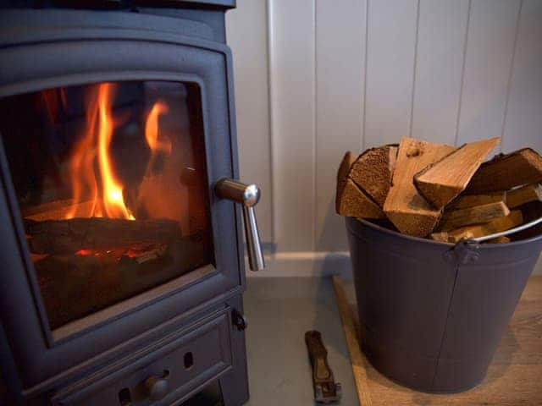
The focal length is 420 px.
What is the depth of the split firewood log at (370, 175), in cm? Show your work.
Opposite edges: (392, 144), (379, 206)
True size ≈ 13.0 cm
Size in the image = sqrt((392 - 379)^2 + (206 - 144)^2) = 63 px
Distance = focal length * true size / size in the image = 420 * 13.0 / 63 = 86.7 cm
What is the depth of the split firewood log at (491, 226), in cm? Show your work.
Opposite edges: (450, 240), (522, 215)
True size ≈ 14.9 cm
Size in the image = sqrt((522 - 450)^2 + (240 - 215)^2) = 76 px
Distance = focal length * true size / size in the image = 420 * 14.9 / 76 = 82.3 cm
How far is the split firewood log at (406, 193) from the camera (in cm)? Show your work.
Opposite edges: (426, 141), (406, 234)
True size ≈ 18.3 cm
Size in the image = sqrt((426 - 406)^2 + (234 - 141)^2) = 95 px
Distance = focal length * true size / size in the image = 420 * 18.3 / 95 = 80.9 cm
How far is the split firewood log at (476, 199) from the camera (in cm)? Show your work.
Opposite edges: (448, 205), (506, 198)
True size ≈ 11.4 cm
Size in the image = sqrt((506 - 448)^2 + (205 - 198)^2) = 58 px
Distance = focal length * true size / size in the image = 420 * 11.4 / 58 = 82.6 cm
